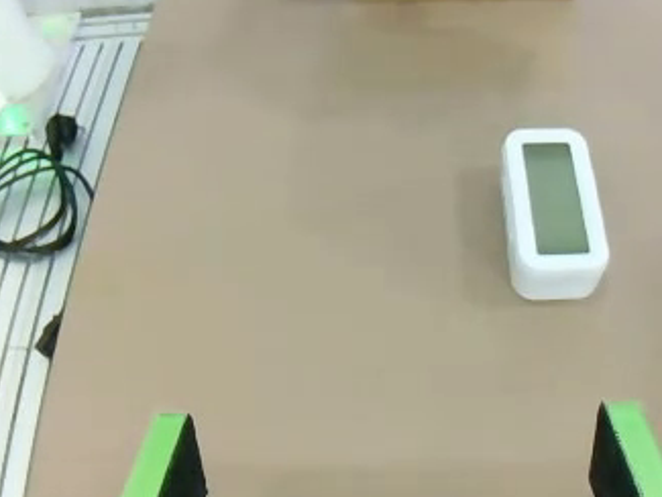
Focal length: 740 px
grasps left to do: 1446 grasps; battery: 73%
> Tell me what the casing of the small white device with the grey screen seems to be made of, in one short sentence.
The casing seems to be made of white plastic.
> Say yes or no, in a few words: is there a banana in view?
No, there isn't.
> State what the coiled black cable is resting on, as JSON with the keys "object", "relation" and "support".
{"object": "coiled black cable", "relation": "on", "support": "silver grooved metal surface"}
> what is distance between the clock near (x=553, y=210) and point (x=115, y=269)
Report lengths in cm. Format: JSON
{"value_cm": 36.4}
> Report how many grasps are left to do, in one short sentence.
There are 1446 grasps left to do.
